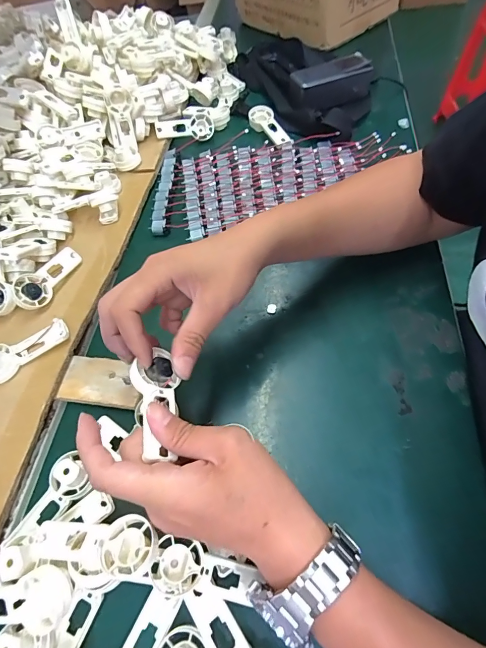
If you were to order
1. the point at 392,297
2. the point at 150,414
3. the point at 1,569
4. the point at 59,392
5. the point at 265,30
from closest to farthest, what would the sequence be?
the point at 150,414
the point at 1,569
the point at 59,392
the point at 392,297
the point at 265,30

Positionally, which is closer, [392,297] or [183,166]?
[392,297]

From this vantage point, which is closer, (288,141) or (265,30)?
(288,141)

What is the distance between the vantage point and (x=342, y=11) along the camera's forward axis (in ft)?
2.345

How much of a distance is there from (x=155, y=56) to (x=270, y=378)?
0.569 m

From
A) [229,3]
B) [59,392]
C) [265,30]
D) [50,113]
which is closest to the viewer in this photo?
[59,392]

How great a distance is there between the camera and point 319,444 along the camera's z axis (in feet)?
1.097

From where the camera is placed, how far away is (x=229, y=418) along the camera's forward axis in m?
0.358

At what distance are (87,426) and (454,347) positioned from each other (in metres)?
0.343

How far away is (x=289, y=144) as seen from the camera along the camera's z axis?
55.4 centimetres

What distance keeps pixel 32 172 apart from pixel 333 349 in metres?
0.485

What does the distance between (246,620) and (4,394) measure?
300mm

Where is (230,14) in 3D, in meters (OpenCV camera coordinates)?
(-0.033, -0.820, 0.964)

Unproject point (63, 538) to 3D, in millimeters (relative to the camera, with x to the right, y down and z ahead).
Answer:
(-132, 158, 268)

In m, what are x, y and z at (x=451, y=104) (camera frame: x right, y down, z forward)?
(1.053, -1.106, 1.831)

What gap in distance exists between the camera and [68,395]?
1.201ft

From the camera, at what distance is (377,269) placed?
0.426m

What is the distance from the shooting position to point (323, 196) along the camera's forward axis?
346mm

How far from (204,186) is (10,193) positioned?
0.893 feet

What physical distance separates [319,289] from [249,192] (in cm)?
18.2

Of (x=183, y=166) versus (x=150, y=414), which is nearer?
(x=150, y=414)

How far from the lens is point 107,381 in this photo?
1.210 feet

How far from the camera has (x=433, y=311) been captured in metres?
0.397
